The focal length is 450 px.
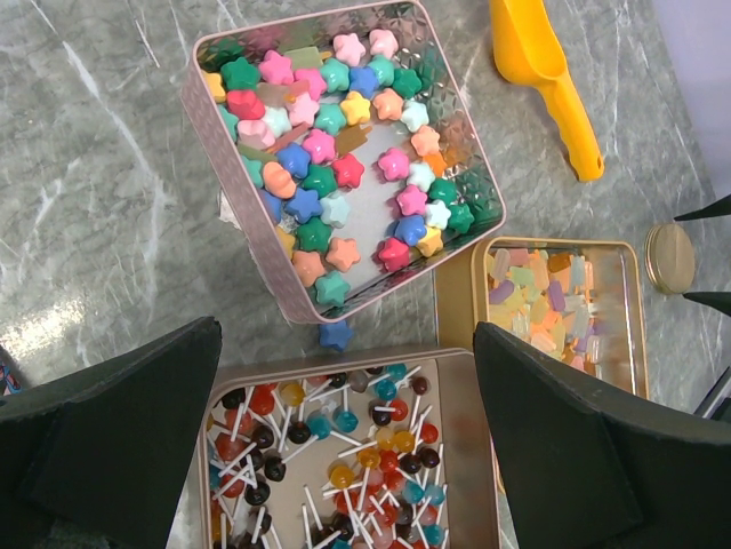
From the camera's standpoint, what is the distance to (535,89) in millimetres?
431

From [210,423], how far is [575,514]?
0.222 m

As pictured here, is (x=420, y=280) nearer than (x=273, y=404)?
No

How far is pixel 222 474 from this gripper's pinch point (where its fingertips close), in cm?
14.9

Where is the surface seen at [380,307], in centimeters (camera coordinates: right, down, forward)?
(1.2, 2.2, 33.0)

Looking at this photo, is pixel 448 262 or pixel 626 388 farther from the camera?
pixel 626 388

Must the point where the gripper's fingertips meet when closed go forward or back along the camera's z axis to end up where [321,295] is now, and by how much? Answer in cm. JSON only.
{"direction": "forward", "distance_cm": 14.0}

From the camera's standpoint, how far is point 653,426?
6.6cm

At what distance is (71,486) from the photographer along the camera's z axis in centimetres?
7.4

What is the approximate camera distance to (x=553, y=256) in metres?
0.404

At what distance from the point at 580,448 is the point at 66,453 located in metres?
0.086

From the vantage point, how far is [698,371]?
1.754 ft

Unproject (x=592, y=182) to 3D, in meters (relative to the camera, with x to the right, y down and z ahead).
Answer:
(0.238, -0.099, 0.463)

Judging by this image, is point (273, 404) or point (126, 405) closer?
point (126, 405)

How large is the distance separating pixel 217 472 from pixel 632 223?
0.481 metres

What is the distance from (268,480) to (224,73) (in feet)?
0.826

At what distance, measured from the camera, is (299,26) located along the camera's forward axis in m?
0.276

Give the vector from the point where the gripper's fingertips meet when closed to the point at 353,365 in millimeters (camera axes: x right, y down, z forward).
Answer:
(0, 32, 105)

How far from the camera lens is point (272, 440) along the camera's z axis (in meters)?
0.271

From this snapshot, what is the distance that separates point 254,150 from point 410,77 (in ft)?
0.452

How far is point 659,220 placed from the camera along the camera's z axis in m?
0.519

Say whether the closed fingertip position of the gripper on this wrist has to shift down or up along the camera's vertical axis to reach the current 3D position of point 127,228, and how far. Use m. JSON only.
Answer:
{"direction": "up", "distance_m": 0.046}

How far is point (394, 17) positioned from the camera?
1.057ft

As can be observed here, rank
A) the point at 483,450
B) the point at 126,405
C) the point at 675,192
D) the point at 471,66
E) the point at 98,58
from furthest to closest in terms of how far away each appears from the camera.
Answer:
the point at 675,192 > the point at 471,66 > the point at 483,450 > the point at 98,58 > the point at 126,405

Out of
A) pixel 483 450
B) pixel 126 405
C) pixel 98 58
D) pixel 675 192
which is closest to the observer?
pixel 126 405

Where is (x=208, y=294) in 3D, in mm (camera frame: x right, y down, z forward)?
(-95, 10, 273)

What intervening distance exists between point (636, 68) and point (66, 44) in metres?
0.572
